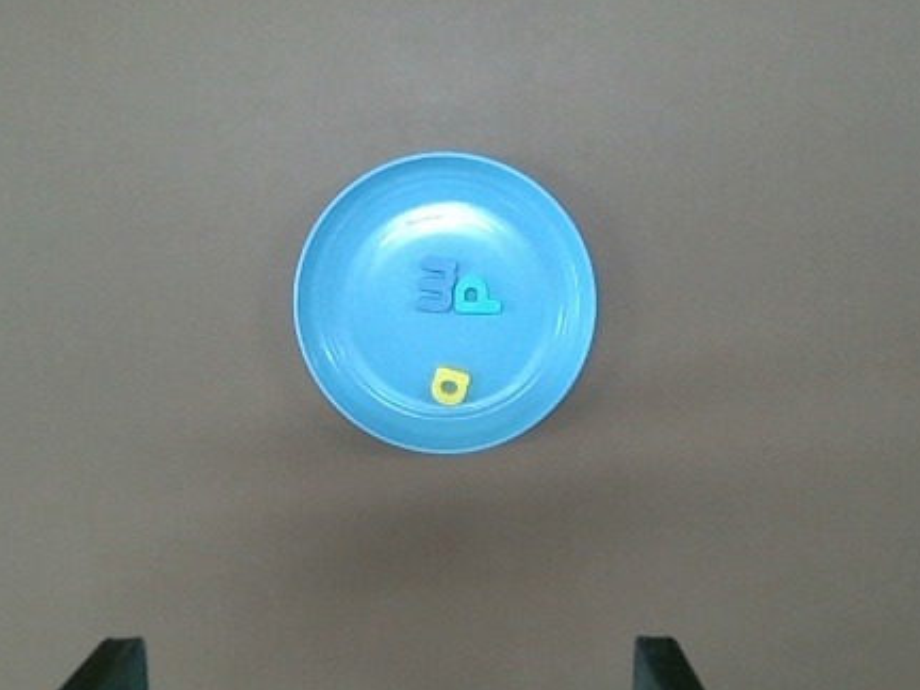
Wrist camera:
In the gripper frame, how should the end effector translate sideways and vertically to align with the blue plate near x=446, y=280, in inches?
In the gripper frame, pointing the fingers straight at the blue plate near x=446, y=280 calls for a shift of 0.4 in right and 2.8 in up.

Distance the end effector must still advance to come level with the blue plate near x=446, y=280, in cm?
Ignoring sideways offset, the blue plate near x=446, y=280 is ahead of the fingertips along the approach axis by 39.6 cm.

